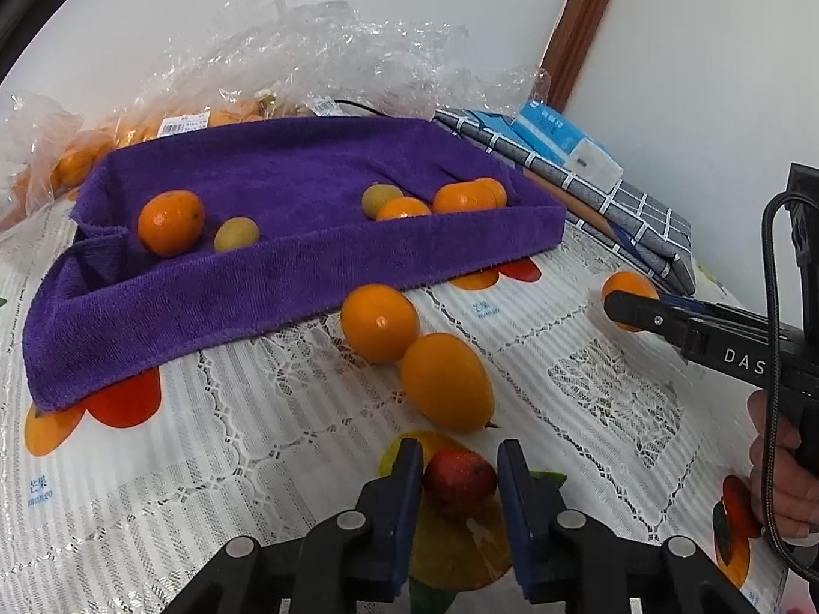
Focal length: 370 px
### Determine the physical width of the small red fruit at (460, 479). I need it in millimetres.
22

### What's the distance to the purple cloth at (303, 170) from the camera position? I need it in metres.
0.255

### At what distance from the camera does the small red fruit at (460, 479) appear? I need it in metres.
0.111

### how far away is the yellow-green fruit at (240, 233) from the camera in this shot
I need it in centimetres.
15.5

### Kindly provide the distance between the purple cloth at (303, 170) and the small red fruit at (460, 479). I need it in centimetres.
27.0

